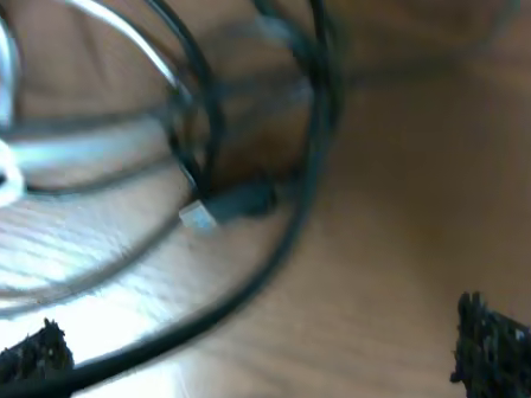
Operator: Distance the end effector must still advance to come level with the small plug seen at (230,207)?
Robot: Roughly 88 millimeters.
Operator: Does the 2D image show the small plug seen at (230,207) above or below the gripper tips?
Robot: The small plug seen at (230,207) appears above the gripper tips in the 2D image.
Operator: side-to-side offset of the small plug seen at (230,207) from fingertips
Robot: Roughly 10 millimeters left.
